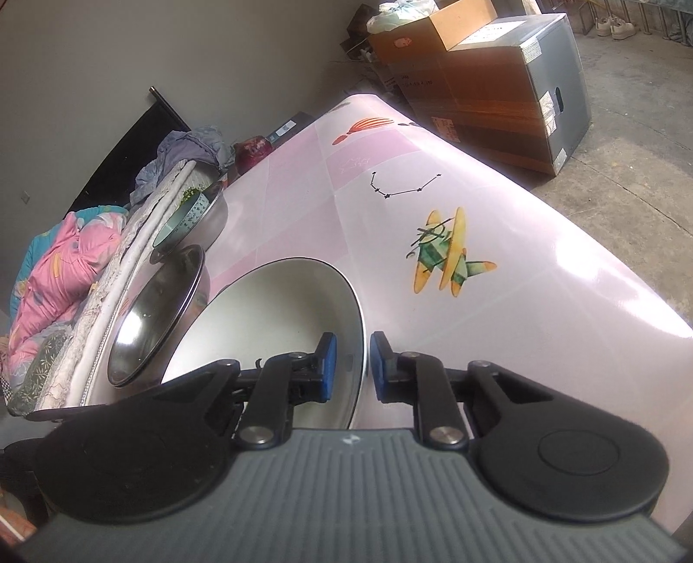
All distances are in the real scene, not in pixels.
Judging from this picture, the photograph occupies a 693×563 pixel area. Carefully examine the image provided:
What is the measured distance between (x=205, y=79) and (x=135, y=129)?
1.800 feet

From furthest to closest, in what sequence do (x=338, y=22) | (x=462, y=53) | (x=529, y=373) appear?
(x=338, y=22), (x=462, y=53), (x=529, y=373)

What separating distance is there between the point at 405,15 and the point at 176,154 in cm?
127.7

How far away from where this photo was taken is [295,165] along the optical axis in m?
0.44

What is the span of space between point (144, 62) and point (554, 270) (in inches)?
86.38

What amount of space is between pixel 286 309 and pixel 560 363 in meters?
0.15

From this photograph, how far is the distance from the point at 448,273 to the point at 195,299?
0.23 m

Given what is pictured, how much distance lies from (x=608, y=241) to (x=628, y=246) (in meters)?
0.06

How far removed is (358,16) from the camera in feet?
4.55

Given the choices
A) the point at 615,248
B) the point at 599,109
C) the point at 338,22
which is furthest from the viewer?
the point at 338,22

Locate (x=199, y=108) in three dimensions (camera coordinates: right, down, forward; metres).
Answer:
(-0.915, -0.943, 1.644)

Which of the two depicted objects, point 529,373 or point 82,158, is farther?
point 82,158

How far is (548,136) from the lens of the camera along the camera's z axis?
0.70 m

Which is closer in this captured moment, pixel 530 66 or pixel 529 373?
pixel 529 373

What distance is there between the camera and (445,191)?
23.0 cm

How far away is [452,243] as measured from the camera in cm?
19.1

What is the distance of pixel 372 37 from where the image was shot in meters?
0.86

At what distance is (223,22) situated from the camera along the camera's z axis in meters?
1.35

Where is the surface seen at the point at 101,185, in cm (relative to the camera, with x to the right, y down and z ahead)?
(-170.0, -53.7, 167.8)

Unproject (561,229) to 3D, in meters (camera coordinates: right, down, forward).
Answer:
(0.126, -0.021, 0.162)

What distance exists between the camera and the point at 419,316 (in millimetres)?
171

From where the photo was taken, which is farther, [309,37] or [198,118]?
[198,118]

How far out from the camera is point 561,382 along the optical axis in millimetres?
109
